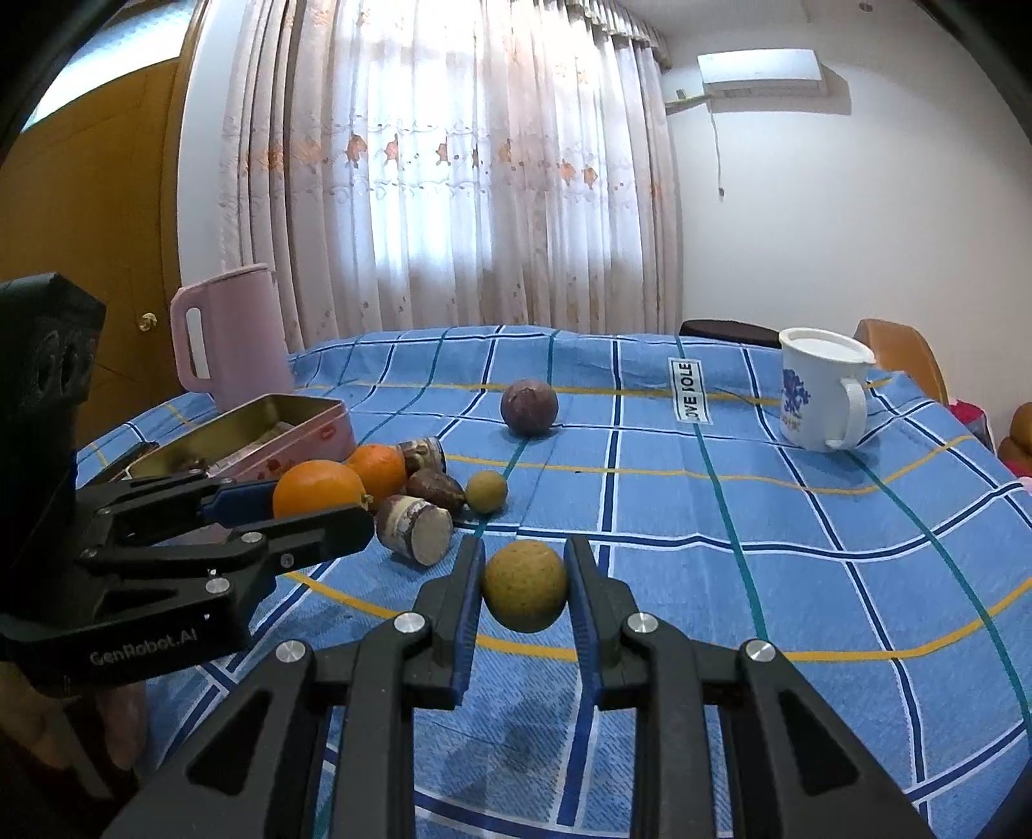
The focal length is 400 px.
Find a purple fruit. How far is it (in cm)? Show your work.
Position in the image: (528, 400)
Edges: (500, 407), (558, 407)
Size in pixels = 558 - 500 = 58 px
Physical size: about 5.0 cm
Depth = focal length * physical size / size in pixels = 400 * 5.0 / 58 = 34.5 cm
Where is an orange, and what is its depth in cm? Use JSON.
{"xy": [313, 485], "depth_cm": 13.4}
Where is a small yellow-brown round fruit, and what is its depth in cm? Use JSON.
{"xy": [524, 578], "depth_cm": 10.1}
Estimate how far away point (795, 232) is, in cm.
165.3
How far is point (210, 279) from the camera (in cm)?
40.4
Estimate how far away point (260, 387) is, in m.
0.50
